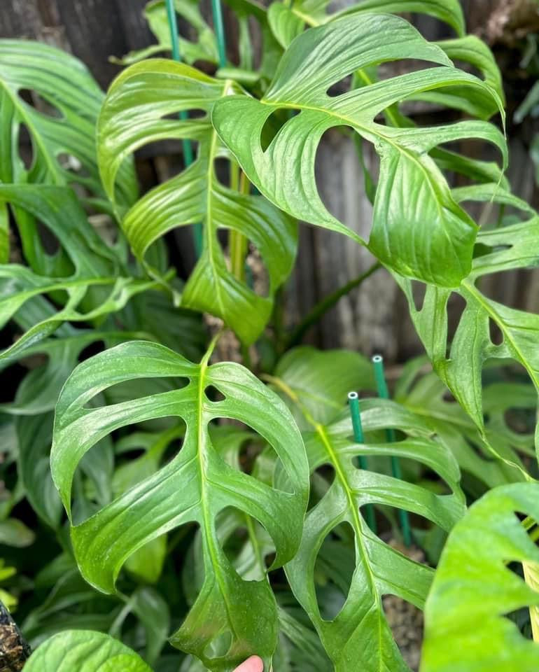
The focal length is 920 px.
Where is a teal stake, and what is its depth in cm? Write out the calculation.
Position in the image: (392, 439)
Opposite edges: (376, 355), (409, 547)
Apparent size = √((409 - 376)² + (547 - 355)²) = 195 px
Physical size ≈ 18.7 cm
Depth = focal length × physical size / apparent size = 920 × 18.7 / 195 = 88.2 cm
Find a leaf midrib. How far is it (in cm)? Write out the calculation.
Position in the image: (203, 487)
Opposite edges: (211, 342), (236, 638)
Apparent size = √((236 - 211)² + (638 - 342)²) = 297 px
Physical size ≈ 22.3 cm
Depth = focal length × physical size / apparent size = 920 × 22.3 / 297 = 69.1 cm
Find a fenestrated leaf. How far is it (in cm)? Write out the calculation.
Position in the image: (403, 152)
Opposite edges: (283, 57), (470, 265)
Apparent size = √((470 - 283)² + (265 - 57)²) = 280 px
Physical size ≈ 21.1 cm
Depth = focal length × physical size / apparent size = 920 × 21.1 / 280 = 69.3 cm
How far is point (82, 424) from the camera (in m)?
0.709
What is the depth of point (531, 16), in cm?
102.1
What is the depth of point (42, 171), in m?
0.918
